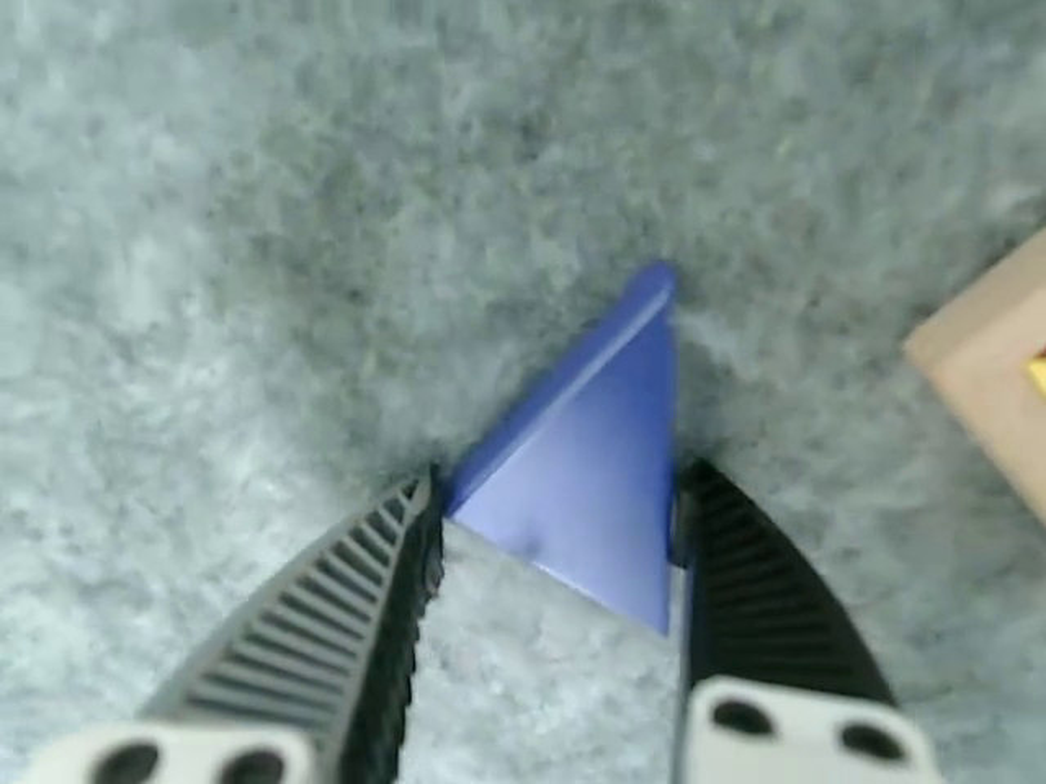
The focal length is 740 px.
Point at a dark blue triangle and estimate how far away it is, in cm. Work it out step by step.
Pixel: (597, 459)
Edges: (482, 440), (674, 448)
Size in the image = sqrt((674 - 482)**2 + (448 - 440)**2) = 192 px
Real size ~ 2.9 cm
Distance = focal length * real size / size in the image = 740 * 2.9 / 192 = 11.2 cm
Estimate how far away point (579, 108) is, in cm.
9.0
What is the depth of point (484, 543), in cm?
12.4
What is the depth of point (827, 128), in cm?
9.4
